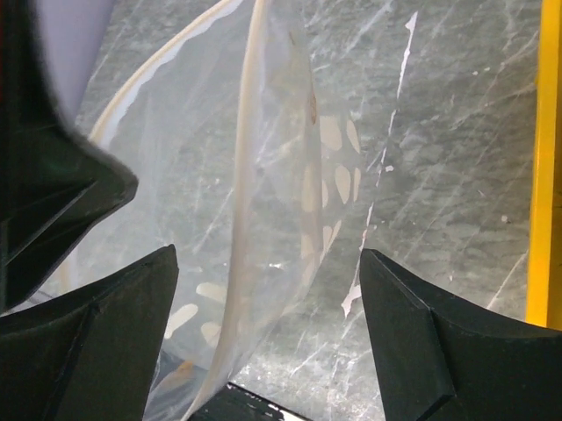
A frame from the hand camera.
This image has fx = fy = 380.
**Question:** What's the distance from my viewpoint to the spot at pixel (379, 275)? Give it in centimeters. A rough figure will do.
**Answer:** ~12 centimeters

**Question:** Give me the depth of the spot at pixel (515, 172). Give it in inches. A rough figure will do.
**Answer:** ~13 inches

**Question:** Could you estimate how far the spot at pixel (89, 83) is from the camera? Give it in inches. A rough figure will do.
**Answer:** ~24 inches

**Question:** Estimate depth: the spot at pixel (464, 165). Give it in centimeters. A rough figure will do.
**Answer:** ~35 centimeters

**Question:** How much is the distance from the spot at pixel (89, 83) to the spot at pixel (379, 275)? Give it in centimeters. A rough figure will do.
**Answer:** ~65 centimeters

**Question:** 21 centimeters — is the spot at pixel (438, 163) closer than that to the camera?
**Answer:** nope

